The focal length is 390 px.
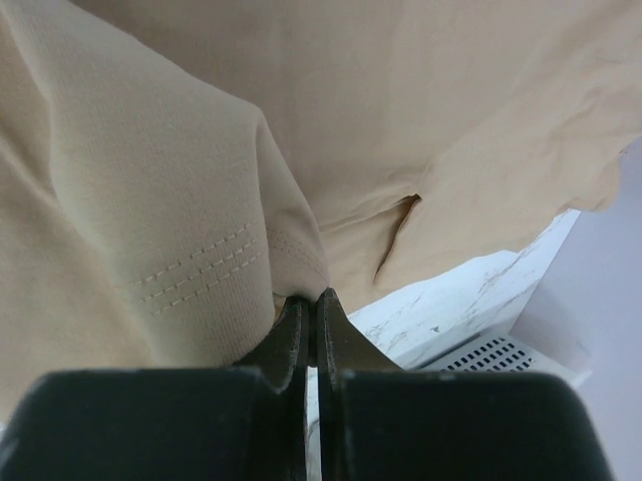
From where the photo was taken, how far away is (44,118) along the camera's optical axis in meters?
0.122

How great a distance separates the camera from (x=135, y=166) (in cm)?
9.7

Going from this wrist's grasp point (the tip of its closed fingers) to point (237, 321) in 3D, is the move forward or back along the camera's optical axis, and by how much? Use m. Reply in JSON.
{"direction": "back", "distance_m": 0.040}

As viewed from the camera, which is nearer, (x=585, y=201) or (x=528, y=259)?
(x=585, y=201)

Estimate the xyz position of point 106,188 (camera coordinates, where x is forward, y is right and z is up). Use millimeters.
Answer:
(96, -52, 13)

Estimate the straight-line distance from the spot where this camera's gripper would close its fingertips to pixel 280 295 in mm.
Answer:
18

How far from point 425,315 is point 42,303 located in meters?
0.307

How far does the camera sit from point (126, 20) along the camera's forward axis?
0.389ft

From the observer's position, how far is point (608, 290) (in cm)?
40.8

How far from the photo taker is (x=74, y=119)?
9.2cm

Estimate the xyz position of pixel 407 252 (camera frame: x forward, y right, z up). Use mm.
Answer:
(256, 58, -7)

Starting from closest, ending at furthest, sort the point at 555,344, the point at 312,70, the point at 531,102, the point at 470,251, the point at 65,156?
the point at 65,156 < the point at 312,70 < the point at 531,102 < the point at 470,251 < the point at 555,344

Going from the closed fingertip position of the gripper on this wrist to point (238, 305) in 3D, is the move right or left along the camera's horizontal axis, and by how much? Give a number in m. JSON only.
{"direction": "left", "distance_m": 0.021}

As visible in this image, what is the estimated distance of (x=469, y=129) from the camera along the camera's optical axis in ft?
0.762

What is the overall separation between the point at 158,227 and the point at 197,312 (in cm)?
2.5

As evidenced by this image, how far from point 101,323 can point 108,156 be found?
0.372 feet

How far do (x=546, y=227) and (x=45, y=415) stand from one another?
403 mm

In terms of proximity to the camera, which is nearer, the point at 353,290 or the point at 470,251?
the point at 353,290

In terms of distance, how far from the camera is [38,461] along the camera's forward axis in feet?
0.097

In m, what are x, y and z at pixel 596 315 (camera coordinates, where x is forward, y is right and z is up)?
(0.430, 0.307, -0.082)

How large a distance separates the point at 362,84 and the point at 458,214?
138mm

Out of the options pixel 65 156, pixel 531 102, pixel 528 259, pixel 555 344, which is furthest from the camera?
pixel 555 344

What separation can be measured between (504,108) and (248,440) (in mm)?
252

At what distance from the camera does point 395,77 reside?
0.181 meters

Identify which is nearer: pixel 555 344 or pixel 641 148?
pixel 641 148

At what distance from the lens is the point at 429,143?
0.727ft

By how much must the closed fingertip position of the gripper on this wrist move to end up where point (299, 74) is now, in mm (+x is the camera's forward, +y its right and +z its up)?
(8, -6, 88)
